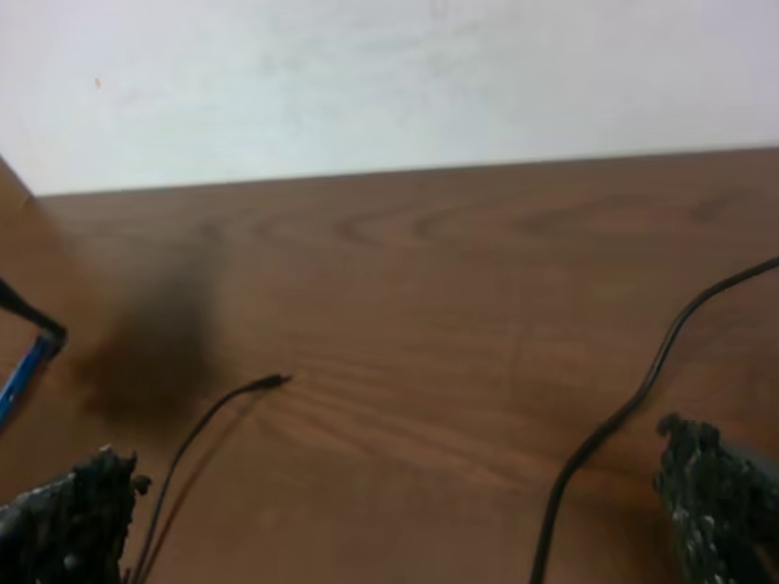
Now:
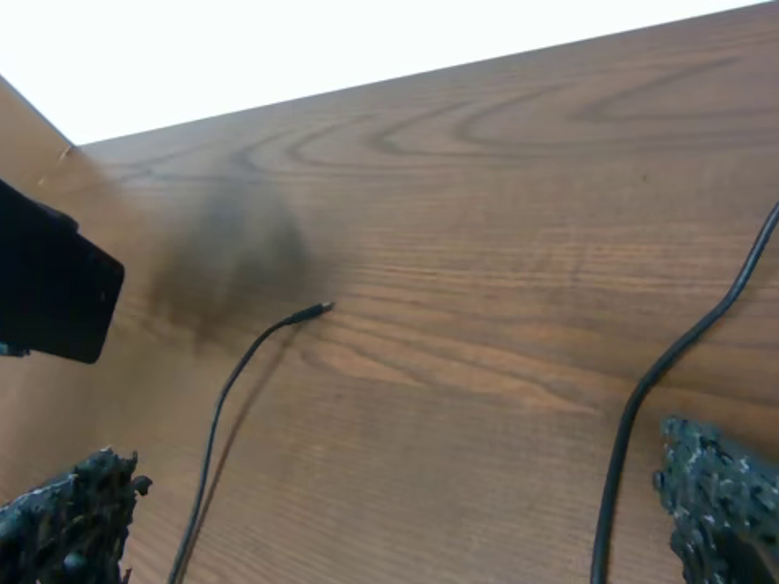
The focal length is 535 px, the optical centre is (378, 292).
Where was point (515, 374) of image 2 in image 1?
[458, 451]
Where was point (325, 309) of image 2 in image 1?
[284, 379]
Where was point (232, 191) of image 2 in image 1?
[197, 259]
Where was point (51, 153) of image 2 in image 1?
[12, 204]
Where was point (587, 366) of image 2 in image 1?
[522, 447]
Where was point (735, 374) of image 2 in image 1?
[644, 460]
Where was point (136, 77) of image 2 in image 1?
[113, 143]
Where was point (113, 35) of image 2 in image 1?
[97, 102]
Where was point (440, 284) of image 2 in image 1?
[393, 364]
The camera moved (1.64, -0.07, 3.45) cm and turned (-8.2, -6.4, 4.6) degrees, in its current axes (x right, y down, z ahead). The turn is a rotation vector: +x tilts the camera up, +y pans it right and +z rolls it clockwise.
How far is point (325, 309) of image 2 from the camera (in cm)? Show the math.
Match in image 1: (284, 379)
Lens distortion: small
With the camera's turn undone = (284, 379) rotated by (8.2, 6.4, -4.6) degrees = (350, 306)
Disparity in x = 350 - 325 = 25 px
Pixels from centre = 350 - 378 = -28 px
Depth = (focal length × move right - pixels from centre × move ahead) / disparity = (535 × 1.64 - (-28) × 3.45) / 25 = (877.4 - (-96.6)) / 25 = 974 / 25 = 39.0 cm
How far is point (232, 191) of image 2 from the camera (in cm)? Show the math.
Match in image 1: (197, 259)
Lens distortion: small
With the camera's turn undone = (197, 259) rotated by (8.2, 6.4, -4.6) degrees = (254, 195)
Disparity in x = 254 - 232 = 22 px
Pixels from centre = 254 - 378 = -124 px
Depth = (focal length × move right - pixels from centre × move ahead) / disparity = (535 × 1.64 - (-124) × 3.45) / 22 = (877.4 - (-427.8)) / 22 = 1305.2 / 22 = 59.3 cm
